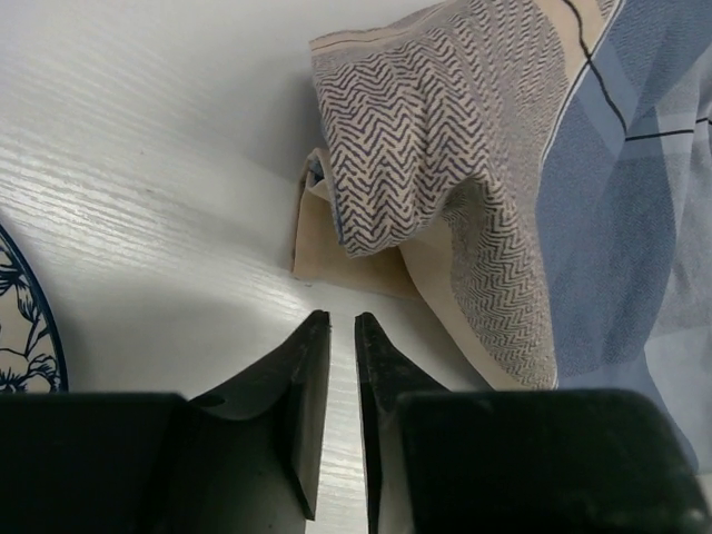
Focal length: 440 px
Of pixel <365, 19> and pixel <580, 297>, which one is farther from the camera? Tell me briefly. My answer is pixel <580, 297>.
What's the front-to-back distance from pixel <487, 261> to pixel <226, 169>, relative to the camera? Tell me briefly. Looks like 5.5 centimetres.
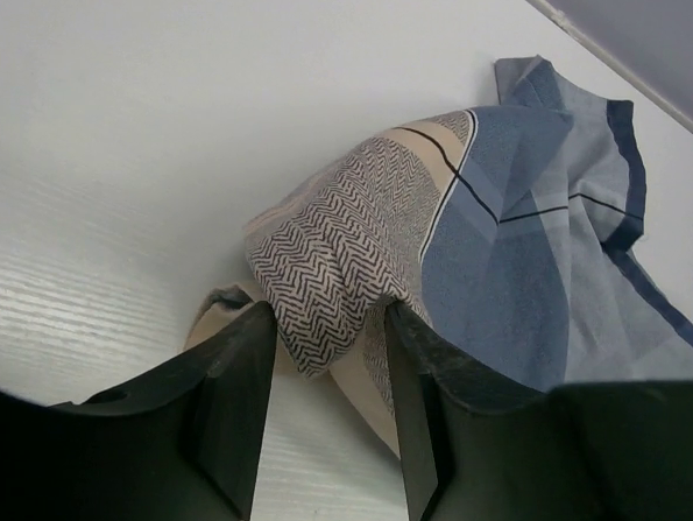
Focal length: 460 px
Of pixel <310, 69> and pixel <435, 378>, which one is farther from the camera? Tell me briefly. My answer is pixel <310, 69>.
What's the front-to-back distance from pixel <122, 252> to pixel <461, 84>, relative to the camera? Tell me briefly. Looks like 16.3 centimetres.
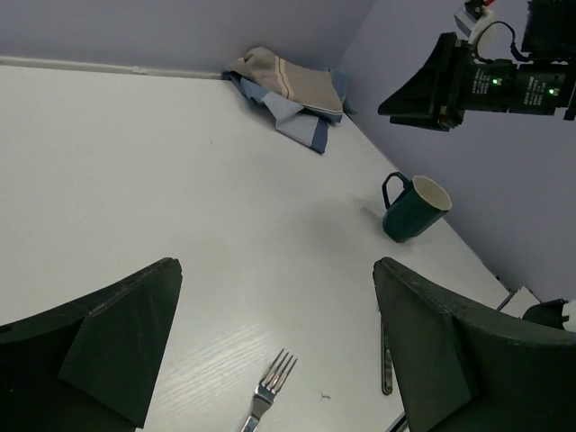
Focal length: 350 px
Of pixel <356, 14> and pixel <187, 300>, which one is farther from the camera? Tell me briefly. My answer is pixel <356, 14>.
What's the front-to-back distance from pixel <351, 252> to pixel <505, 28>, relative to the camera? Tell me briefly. Looks like 10.4 centimetres.
